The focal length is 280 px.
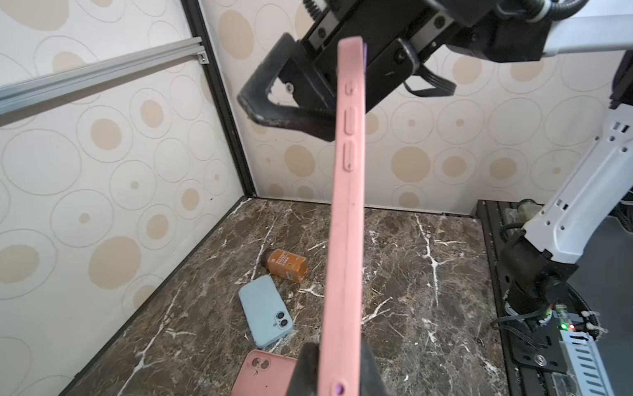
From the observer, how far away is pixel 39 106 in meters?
0.488

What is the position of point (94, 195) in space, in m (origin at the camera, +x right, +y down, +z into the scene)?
(-0.436, -0.005, 0.576)

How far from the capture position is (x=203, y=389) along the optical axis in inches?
18.57

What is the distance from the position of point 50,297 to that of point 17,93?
323 mm

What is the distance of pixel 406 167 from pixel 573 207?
1.401 ft

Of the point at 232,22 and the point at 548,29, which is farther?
the point at 232,22

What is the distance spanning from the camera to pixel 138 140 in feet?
2.117

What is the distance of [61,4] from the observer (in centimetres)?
50.4

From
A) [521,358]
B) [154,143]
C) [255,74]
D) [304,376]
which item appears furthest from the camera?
[154,143]

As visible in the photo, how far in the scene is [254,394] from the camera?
0.447 meters

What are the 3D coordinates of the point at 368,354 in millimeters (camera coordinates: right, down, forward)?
(16, 45, 84)

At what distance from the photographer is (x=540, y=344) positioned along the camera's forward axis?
41.3 cm

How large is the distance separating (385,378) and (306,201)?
1.936ft

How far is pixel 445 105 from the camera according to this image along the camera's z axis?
0.634 metres

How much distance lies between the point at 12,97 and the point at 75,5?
199 millimetres

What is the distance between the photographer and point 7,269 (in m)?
0.471

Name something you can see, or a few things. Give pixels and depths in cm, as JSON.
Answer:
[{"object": "case", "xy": [344, 229], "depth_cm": 8.5}]

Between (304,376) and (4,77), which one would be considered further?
(4,77)
